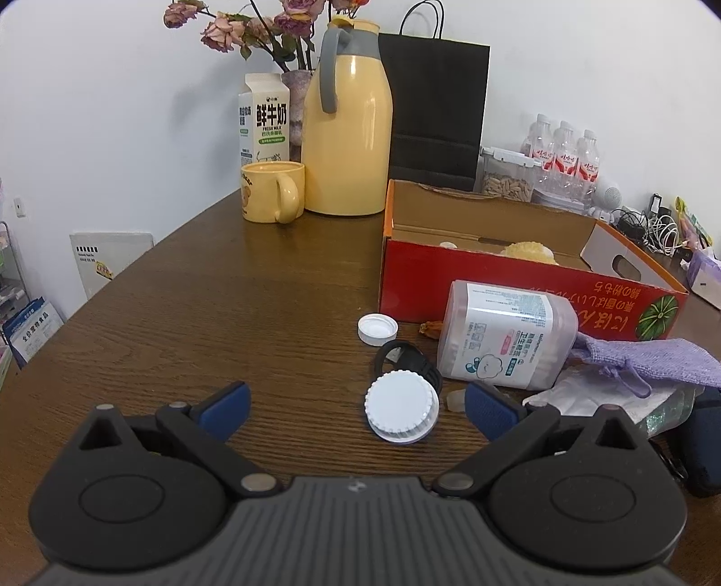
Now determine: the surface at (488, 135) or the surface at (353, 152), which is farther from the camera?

The surface at (488, 135).

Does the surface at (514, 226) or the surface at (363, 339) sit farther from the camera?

The surface at (514, 226).

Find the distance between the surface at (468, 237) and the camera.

46 cm.

